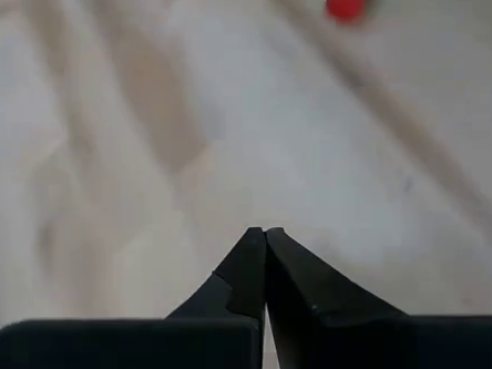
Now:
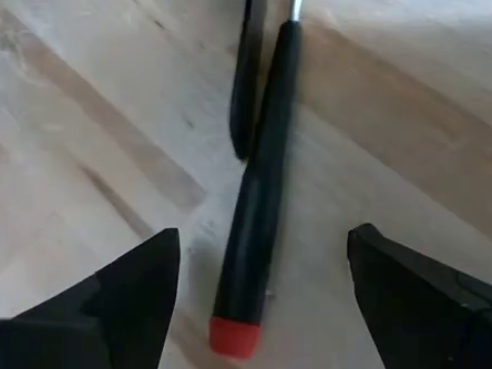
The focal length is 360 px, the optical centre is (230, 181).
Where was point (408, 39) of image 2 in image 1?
out of view
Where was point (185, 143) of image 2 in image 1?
out of view
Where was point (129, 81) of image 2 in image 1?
out of view
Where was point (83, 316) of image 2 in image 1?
on the gripper
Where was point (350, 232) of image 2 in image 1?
on the gripper
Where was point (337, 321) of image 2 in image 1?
[416, 9]
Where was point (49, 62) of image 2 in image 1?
out of view
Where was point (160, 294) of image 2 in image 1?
on the gripper
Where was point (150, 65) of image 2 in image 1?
out of view
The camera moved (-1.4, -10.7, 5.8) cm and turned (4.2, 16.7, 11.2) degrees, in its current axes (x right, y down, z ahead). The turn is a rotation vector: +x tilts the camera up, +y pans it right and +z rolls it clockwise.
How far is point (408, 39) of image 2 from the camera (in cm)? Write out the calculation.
In image 1: out of view, so can't triangulate
Depth: about 11.8 cm
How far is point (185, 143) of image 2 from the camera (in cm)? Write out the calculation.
In image 1: out of view, so can't triangulate
Depth: about 12.6 cm
